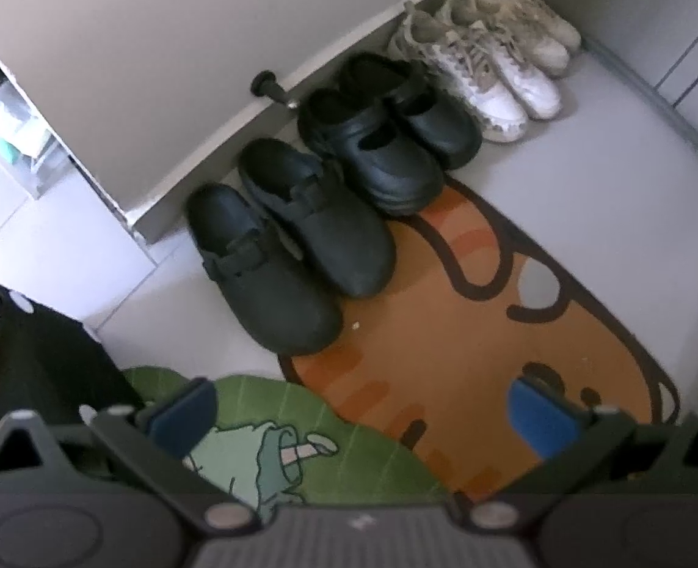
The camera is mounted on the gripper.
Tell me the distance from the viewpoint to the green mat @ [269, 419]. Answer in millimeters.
563 mm
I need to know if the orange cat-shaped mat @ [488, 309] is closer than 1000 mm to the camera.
Yes
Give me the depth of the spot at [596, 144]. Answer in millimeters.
725 mm
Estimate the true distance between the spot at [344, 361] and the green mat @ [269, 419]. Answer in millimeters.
124 mm
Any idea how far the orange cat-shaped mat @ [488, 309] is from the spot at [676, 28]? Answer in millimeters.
674 mm
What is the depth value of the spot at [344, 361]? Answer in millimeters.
588 mm
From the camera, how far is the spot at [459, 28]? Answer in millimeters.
651 mm
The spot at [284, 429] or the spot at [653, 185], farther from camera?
The spot at [653, 185]
